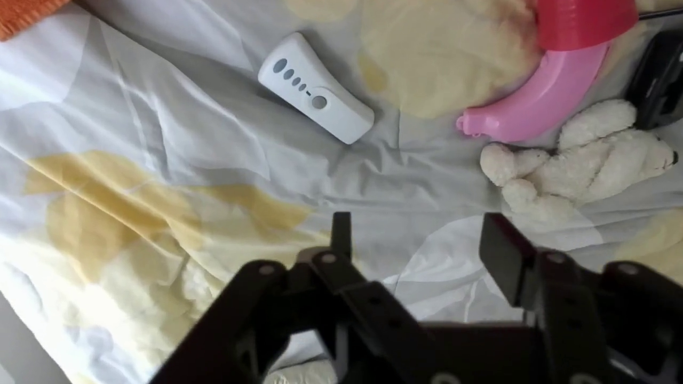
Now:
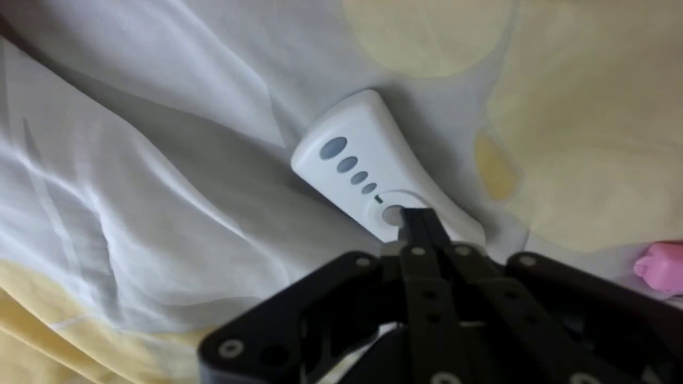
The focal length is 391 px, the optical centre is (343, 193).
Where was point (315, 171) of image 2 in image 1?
[271, 80]
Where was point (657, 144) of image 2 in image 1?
[450, 50]
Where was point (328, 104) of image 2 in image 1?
[275, 42]
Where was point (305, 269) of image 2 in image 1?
[272, 139]
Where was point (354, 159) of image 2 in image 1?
[292, 70]
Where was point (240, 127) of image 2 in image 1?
[226, 60]
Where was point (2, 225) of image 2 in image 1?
[104, 123]
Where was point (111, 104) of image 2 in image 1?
[153, 51]
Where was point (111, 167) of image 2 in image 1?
[162, 84]
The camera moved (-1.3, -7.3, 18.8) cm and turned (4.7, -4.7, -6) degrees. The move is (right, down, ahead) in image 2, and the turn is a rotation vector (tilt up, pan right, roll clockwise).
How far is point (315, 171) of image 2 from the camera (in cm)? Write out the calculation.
Same point in image 1: (271, 80)
Lens distortion: small
Without the rotation = (271, 80) rotated by (-4.7, 4.7, 6) degrees = (315, 110)
Parallax in y = 110 - 171 = -61 px
Pixels from centre = 110 - 193 = -83 px
Depth = (focal length * move down - pixels from centre * move ahead) / parallax = (391 * (-7.3) - (-83) * 18.8) / (-61) = (-2854.3 - (-1560.4)) / (-61) = -1293.9 / (-61) = 21.2 cm
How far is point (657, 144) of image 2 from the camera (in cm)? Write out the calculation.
Same point in image 1: (450, 50)
Lens distortion: small
Without the rotation = (450, 50) rotated by (-4.7, 4.7, 6) degrees = (495, 95)
Parallax in x = 495 - 657 = -162 px
Pixels from centre = 495 - 343 = 152 px
Depth = (focal length * move right - pixels from centre * move ahead) / parallax = (391 * (-1.3) - 152 * 18.8) / (-162) = (-508.3 - 2857.6) / (-162) = -3365.9 / (-162) = 20.8 cm
